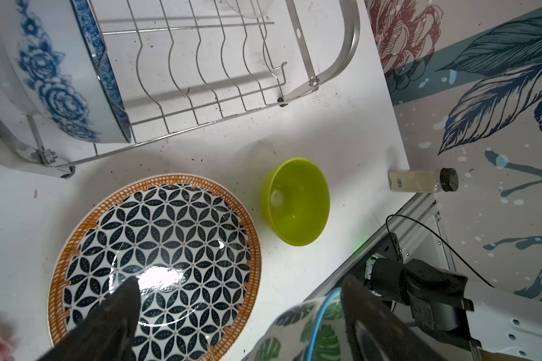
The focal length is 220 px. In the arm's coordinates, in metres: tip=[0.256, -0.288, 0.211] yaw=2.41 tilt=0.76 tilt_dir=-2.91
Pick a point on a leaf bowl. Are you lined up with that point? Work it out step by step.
Leaf bowl: pixel (300, 335)
Where the gripper would land if lowered vertically: (161, 228)
Offset right in the picture ≈ 0.038 m
Offset up in the picture ≈ -0.029 m
Picture right, in the arm's axes = (cos(yaw), sin(yaw)) = (cos(2.41), sin(2.41)) = (-0.744, 0.668)
Picture up, in the arm's axes = (-sin(yaw), cos(yaw)) = (-0.668, -0.744)
Move = offset right × picture right + offset up × picture up = 0.038 × (-0.744, 0.668) + (-0.029) × (-0.668, -0.744) = (-0.009, 0.047) m
Goal = tip + move = (0.256, -0.288) + (-0.009, 0.047) = (0.247, -0.241) m
Length of the move = √((-0.009)² + 0.047²) = 0.048 m
Lined up (within 0.02 m)? 0.048 ≥ 0.02, so no
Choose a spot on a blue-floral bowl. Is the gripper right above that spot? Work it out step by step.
Blue-floral bowl: pixel (55, 69)
Where the gripper would land if lowered vertically: (161, 228)
Offset right in the picture ≈ -0.080 m
Offset up in the picture ≈ 0.101 m
Picture right, in the arm's axes = (cos(yaw), sin(yaw)) = (cos(2.41), sin(2.41)) = (-0.744, 0.668)
Picture up, in the arm's axes = (-sin(yaw), cos(yaw)) = (-0.668, -0.744)
Move = offset right × picture right + offset up × picture up = -0.080 × (-0.744, 0.668) + 0.101 × (-0.668, -0.744) = (-0.008, -0.129) m
Goal = tip + move = (0.256, -0.288) + (-0.008, -0.129) = (0.248, -0.417) m
Length of the move = √((-0.008)² + (-0.129)²) = 0.129 m
Lined up (within 0.02 m)? 0.129 ≥ 0.02, so no
